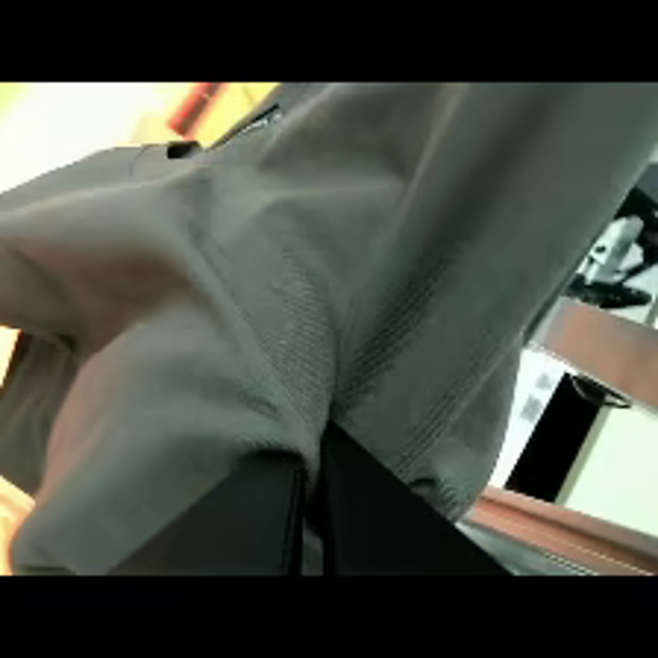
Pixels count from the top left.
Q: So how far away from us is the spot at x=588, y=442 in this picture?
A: 63.4 centimetres from the camera.
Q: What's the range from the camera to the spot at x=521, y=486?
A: It's 61.8 centimetres away.
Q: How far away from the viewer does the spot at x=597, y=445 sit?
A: 63.6 centimetres from the camera.
